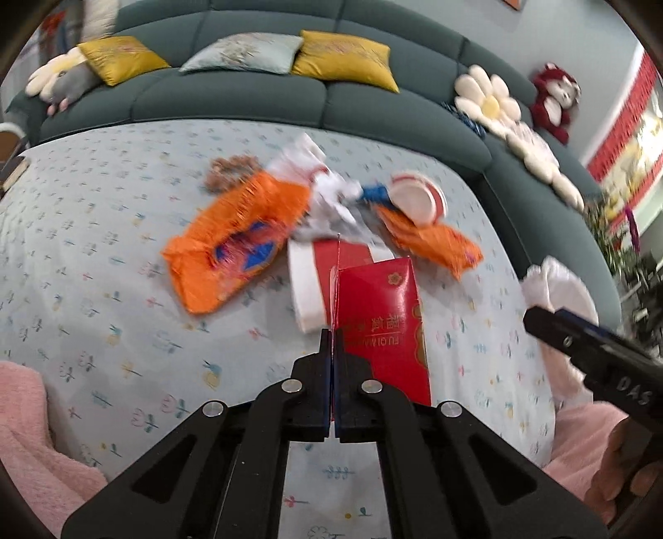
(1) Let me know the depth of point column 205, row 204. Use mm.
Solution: 259 mm
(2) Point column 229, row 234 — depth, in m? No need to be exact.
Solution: 0.22 m
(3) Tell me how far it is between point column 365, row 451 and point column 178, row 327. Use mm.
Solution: 178 mm
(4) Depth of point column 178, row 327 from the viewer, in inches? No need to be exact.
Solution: 7 in
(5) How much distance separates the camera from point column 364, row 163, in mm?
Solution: 383 mm
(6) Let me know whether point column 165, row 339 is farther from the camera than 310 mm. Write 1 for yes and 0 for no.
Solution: 0
